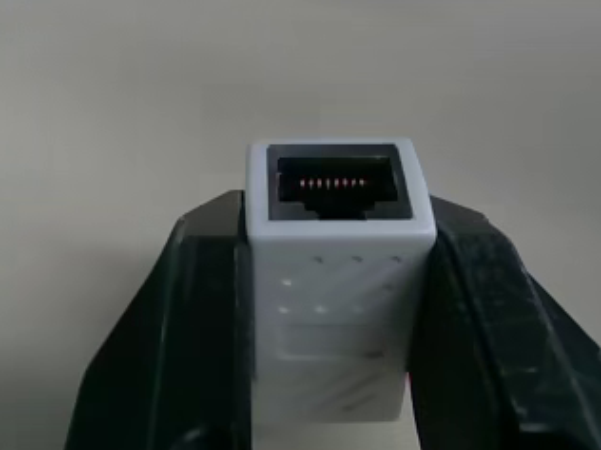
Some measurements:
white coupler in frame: Y
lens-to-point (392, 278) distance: 8.1 centimetres
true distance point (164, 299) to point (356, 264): 2.1 centimetres
